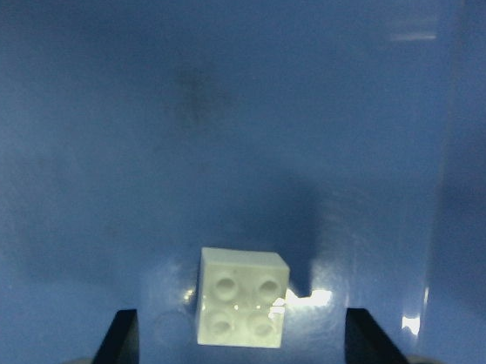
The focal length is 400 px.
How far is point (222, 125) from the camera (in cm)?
16.8
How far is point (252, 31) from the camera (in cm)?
16.4
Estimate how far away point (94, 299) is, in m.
0.173
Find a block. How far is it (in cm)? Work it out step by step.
Pixel: (242, 284)
Endpoints: (238, 346), (246, 250)
Apparent span = sqrt((246 - 238)^2 + (346 - 250)^2) = 96 px
Real span: about 3.7 cm
Distance = focal length * real span / apparent span = 400 * 3.7 / 96 = 15.4 cm
